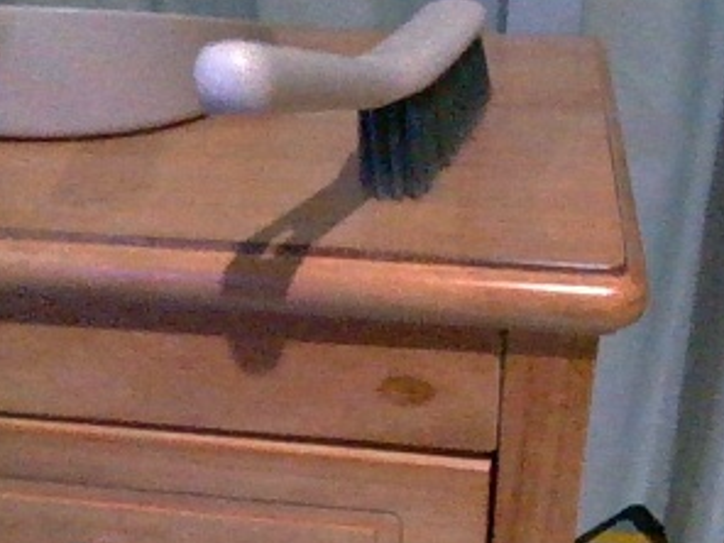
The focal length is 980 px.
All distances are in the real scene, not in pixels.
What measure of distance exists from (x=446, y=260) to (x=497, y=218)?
46 millimetres

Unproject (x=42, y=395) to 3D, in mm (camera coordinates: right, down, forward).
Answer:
(-140, 55, 432)

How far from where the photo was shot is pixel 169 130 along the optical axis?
0.52 metres

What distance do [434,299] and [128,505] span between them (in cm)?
20.1

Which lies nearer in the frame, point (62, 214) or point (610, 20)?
point (62, 214)

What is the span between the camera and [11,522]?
482 millimetres

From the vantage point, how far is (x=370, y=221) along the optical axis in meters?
0.40

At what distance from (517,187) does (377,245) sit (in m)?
0.09

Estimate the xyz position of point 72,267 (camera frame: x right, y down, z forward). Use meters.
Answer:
(-0.111, -0.001, 0.380)

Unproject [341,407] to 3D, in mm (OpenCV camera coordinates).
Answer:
(-8, 57, 406)

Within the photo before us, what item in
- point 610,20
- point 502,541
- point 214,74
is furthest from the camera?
point 610,20

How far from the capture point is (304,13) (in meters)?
0.76

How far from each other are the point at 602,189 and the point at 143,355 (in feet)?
0.69

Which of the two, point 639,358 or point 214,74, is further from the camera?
point 639,358

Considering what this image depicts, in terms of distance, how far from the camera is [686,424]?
0.90 metres

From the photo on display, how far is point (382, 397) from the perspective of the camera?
39.9cm

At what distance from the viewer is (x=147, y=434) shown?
1.422 feet

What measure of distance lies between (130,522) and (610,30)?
0.50 m

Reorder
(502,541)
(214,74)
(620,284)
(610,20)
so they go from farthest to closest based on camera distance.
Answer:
(610,20) > (502,541) > (620,284) > (214,74)

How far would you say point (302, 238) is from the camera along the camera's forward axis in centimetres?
38.4

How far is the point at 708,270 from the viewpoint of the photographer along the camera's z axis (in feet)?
2.70

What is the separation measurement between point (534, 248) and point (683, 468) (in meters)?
0.63

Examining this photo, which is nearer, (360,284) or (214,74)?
(214,74)
